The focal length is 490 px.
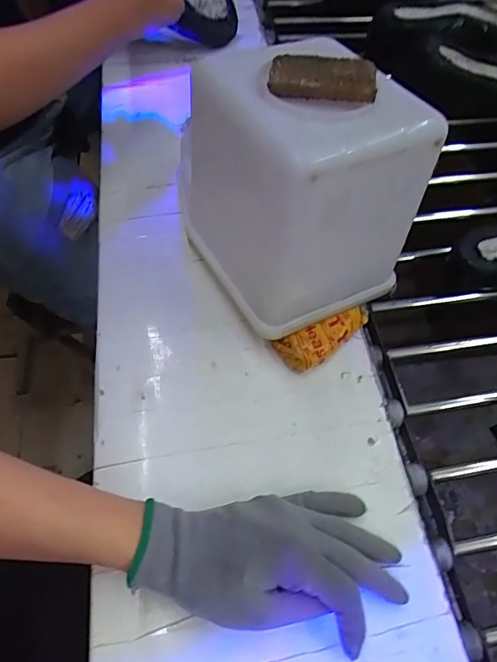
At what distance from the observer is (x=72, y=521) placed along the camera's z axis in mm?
287

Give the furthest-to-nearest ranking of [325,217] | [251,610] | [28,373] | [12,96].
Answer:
[28,373], [12,96], [325,217], [251,610]

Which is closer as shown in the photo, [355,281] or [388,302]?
[355,281]

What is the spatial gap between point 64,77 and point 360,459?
1.473 feet

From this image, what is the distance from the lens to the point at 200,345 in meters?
0.43

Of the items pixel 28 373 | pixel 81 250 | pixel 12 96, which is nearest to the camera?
pixel 12 96

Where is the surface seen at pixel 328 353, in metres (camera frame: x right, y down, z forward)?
(0.067, 0.019, 0.414)

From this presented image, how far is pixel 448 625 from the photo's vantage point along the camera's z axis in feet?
1.06

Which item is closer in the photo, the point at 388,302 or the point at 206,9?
the point at 388,302

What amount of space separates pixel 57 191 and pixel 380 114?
1.472ft

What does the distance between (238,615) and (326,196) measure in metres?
0.26

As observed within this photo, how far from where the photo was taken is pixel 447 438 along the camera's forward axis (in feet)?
1.90

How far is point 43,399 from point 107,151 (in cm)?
84.6

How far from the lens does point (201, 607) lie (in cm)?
28.3

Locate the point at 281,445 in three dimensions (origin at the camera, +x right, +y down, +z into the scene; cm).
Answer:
(2.5, 8.8, 37.8)

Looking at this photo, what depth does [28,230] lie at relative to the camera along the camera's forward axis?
0.60 m

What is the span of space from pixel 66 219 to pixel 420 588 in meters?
0.55

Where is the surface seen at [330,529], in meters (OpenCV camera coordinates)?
(0.053, 0.128, 0.319)

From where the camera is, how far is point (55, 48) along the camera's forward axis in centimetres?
44.6

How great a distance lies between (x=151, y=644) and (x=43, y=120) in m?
0.62

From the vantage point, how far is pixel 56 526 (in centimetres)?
28.3

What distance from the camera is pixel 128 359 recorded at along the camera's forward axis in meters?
0.41

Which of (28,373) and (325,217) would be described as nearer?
(325,217)
